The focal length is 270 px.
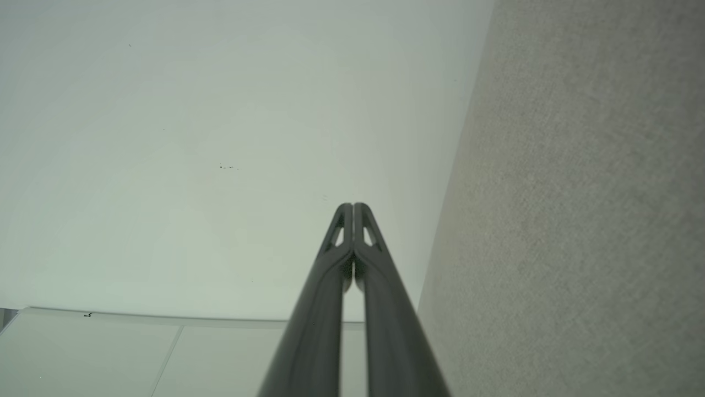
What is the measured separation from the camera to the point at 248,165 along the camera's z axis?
0.59 m

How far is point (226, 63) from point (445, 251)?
1.698ft

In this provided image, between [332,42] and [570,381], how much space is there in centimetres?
55.4

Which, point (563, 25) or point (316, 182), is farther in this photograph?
point (316, 182)

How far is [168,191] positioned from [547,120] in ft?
2.33

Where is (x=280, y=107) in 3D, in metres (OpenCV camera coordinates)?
(-0.142, -0.180, 0.540)

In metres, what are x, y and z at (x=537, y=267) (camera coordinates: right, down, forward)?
(0.140, 0.053, 0.198)

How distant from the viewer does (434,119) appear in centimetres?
54.7

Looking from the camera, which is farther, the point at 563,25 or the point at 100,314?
the point at 100,314

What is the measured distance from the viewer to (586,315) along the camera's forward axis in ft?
0.51

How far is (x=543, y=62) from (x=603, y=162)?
0.306 feet

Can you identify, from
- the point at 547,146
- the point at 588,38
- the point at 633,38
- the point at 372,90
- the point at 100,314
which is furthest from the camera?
the point at 100,314

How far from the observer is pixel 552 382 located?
0.593 feet

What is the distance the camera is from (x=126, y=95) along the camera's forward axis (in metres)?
0.52

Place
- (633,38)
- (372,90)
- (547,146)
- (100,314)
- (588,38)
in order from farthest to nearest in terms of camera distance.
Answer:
1. (100,314)
2. (372,90)
3. (547,146)
4. (588,38)
5. (633,38)

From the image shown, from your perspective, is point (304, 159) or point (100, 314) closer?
point (304, 159)

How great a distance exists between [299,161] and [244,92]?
6.85 inches

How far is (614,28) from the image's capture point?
13.7 centimetres

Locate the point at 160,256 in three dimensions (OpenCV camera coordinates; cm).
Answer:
(-50.5, 16.0, 70.2)

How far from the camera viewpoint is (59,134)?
0.55m

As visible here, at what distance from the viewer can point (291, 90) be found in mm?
528

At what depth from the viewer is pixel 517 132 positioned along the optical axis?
0.22 metres

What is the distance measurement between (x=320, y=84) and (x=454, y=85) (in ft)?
0.86
